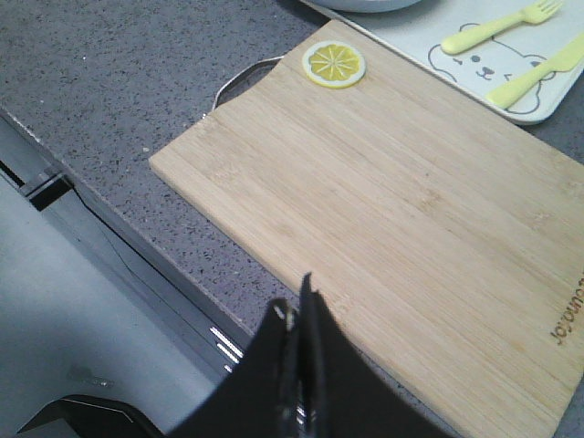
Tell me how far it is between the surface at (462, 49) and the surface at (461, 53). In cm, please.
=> Somewhere around 0.5 cm.
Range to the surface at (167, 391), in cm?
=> Its depth is about 102.8 cm.
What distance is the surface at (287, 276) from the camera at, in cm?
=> Approximately 31.4 cm.
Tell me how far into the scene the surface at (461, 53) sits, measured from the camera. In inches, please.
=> Roughly 17.9 in.
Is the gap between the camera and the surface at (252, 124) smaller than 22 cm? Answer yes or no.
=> No
